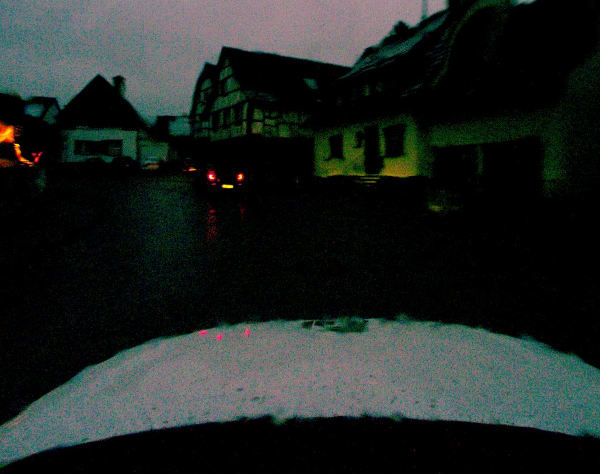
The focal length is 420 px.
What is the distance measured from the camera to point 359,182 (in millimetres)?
20006

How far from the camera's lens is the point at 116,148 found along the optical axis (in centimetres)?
4371

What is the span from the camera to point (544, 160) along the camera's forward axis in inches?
441

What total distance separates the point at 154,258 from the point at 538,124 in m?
10.5

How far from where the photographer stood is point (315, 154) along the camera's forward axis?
2594 centimetres

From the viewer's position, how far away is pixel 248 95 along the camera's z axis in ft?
82.6

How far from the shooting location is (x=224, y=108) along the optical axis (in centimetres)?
2875

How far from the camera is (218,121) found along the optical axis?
1197 inches

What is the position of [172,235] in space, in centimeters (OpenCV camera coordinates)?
(-275, -7, 958)

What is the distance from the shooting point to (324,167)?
2474 centimetres

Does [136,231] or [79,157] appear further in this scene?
[79,157]

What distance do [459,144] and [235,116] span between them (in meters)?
16.7

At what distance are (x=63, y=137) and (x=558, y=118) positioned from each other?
15814 mm

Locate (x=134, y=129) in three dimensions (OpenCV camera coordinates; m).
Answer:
(-17.04, -11.04, 43.69)

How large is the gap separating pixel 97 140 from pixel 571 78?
4323 cm

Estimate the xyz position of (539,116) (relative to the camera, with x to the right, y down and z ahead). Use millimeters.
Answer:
(6760, -3295, 11143)

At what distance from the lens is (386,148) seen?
1861cm

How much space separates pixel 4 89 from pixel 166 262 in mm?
12250

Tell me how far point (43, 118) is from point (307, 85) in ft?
57.7
